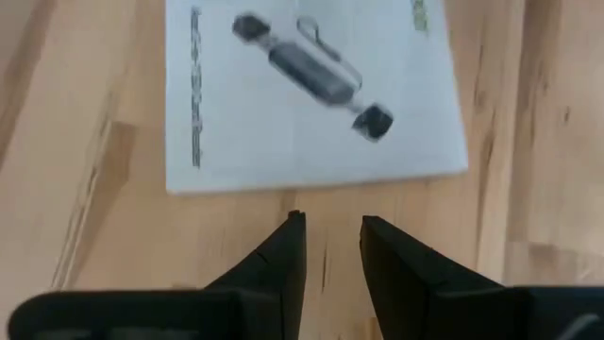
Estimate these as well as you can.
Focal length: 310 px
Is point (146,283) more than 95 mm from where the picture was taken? yes
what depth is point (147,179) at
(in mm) roughly 130 mm
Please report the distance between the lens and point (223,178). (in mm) roughly 129 mm
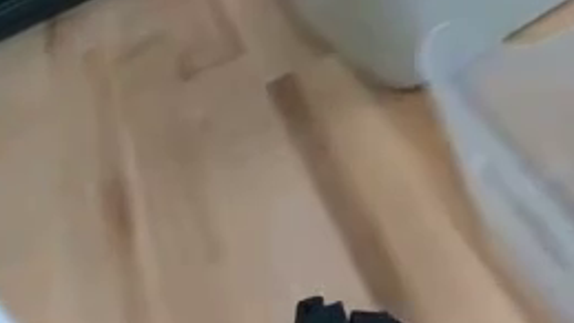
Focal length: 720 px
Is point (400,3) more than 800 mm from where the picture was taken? no
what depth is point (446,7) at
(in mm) roughly 329 mm
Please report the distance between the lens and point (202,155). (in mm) roughly 375 mm
